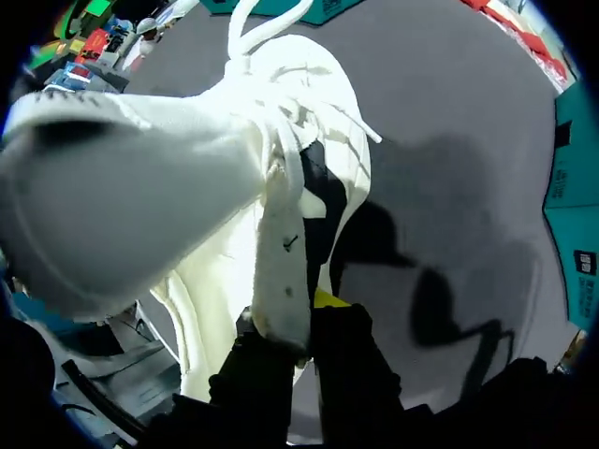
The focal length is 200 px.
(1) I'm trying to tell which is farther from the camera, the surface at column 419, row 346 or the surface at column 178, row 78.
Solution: The surface at column 178, row 78.
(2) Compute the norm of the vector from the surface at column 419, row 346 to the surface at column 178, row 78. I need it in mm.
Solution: 579mm.
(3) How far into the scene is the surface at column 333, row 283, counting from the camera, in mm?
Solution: 186mm.
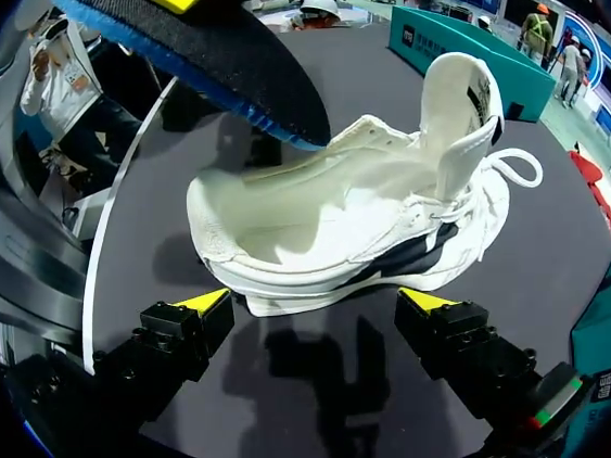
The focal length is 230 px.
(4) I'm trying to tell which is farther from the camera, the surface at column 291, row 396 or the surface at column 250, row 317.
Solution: The surface at column 250, row 317.
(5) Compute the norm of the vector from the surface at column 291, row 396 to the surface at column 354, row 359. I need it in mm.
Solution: 62mm.
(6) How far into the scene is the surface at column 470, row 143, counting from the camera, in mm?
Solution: 65mm.
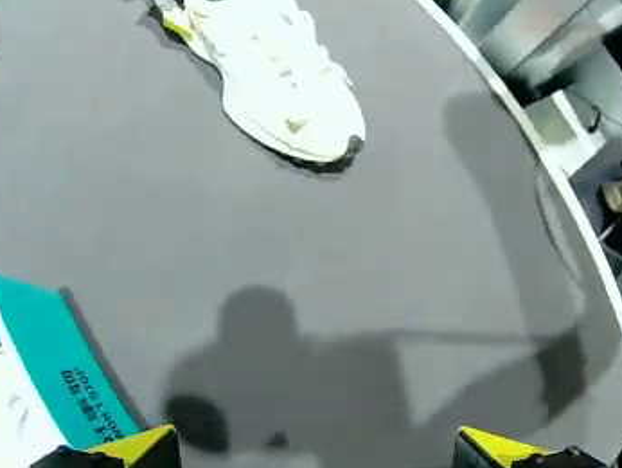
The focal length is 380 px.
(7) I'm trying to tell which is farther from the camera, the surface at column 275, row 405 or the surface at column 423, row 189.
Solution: The surface at column 423, row 189.
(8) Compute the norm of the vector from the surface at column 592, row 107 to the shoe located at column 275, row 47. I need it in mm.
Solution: 1042mm.
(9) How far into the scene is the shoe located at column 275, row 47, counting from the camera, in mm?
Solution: 331mm.
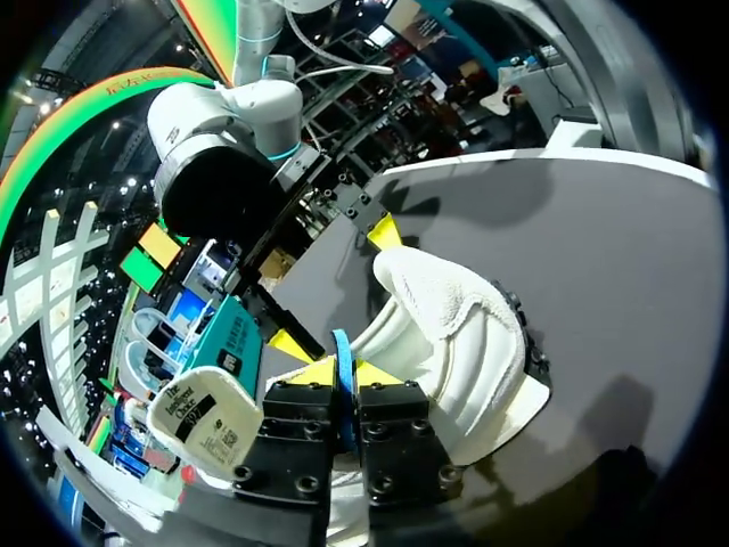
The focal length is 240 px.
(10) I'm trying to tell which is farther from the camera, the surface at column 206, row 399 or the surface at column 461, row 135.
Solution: The surface at column 461, row 135.
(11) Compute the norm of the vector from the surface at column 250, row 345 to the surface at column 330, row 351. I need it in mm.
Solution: 305mm.
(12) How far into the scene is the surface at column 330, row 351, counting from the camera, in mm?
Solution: 326mm.
